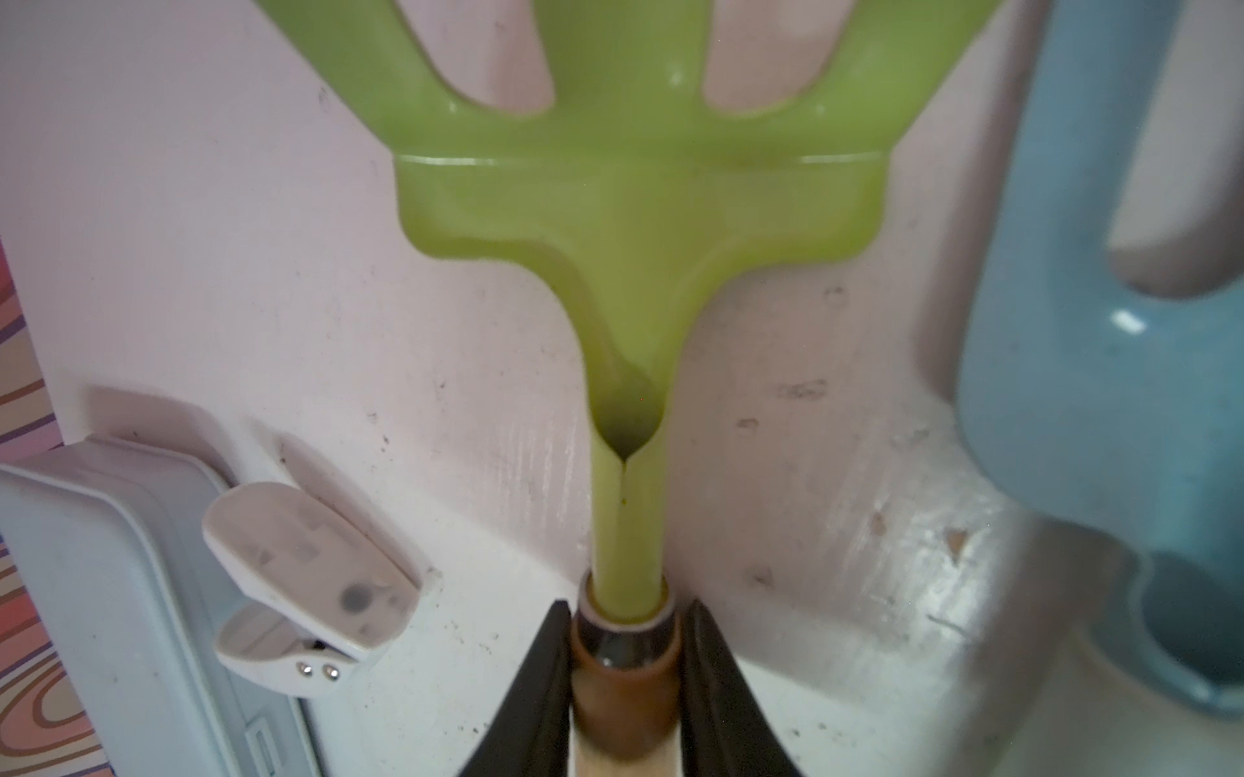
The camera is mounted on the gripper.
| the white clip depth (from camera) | 11.4cm. |
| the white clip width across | 5.5cm. |
